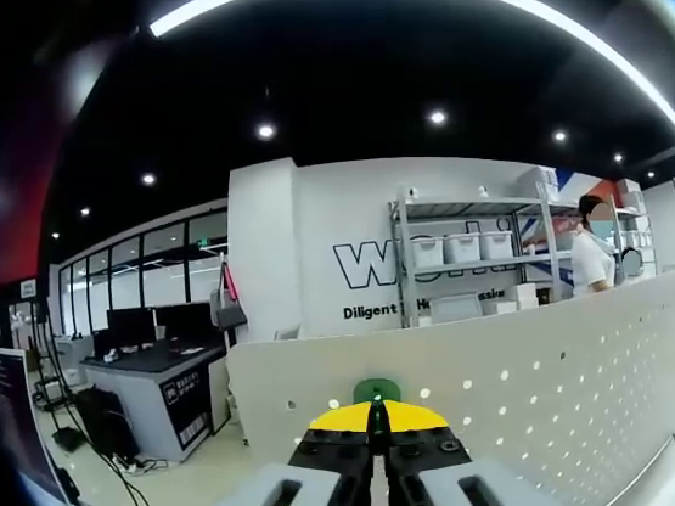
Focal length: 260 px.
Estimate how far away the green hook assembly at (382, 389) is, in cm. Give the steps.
Physical size ≈ 2.4 cm
Opposite edges: (353, 391), (400, 388)
Apparent size = √((400 − 353)² + (391 − 388)²) = 47 px
Depth = focal length × physical size / apparent size = 260 × 2.4 / 47 = 13.3 cm
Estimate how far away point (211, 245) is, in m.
2.98
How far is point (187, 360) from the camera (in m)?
1.54
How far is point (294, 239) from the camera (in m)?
2.35
